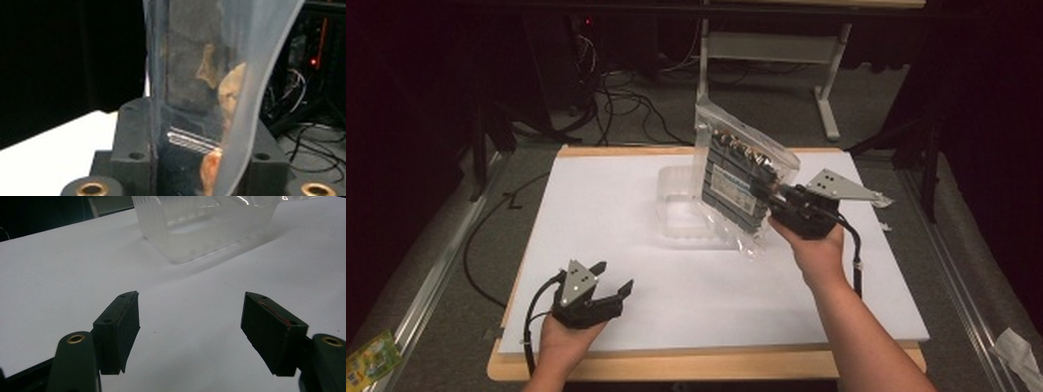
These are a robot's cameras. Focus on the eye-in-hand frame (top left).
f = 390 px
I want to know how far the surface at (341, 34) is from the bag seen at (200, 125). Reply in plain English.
Straight line: 194 centimetres.
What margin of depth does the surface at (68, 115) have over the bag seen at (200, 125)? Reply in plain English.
Around 129 centimetres, I think.
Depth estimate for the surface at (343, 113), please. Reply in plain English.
Maybe 180 centimetres.
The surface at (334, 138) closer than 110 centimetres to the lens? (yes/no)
No.
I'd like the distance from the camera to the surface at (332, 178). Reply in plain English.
The surface at (332, 178) sits about 160 centimetres away.
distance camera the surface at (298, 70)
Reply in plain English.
193 centimetres or so.
